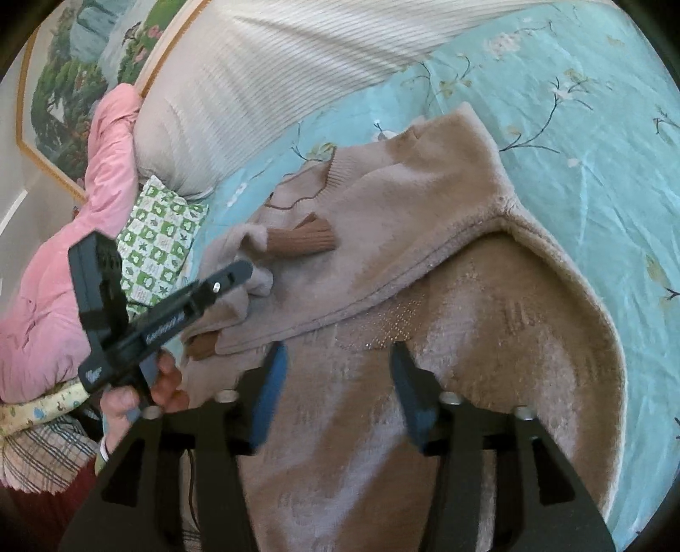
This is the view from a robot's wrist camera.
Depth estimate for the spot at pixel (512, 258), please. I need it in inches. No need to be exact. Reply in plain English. In this image, the depth of the spot at pixel (512, 258) is roughly 5 in.
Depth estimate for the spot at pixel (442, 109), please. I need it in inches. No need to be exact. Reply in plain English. In this image, the depth of the spot at pixel (442, 109) is roughly 10 in.
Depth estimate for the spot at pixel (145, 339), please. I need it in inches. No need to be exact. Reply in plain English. In this image, the depth of the spot at pixel (145, 339) is roughly 6 in.
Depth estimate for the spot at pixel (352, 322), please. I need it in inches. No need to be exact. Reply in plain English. In this image, the depth of the spot at pixel (352, 322) is roughly 8 in.
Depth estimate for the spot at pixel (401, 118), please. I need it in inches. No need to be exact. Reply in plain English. In this image, the depth of the spot at pixel (401, 118) is roughly 11 in.
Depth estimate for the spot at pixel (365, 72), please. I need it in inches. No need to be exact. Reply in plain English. In this image, the depth of the spot at pixel (365, 72) is roughly 14 in.
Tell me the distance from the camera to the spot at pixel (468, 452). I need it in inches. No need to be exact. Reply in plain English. The spot at pixel (468, 452) lies at roughly 2 in from the camera.
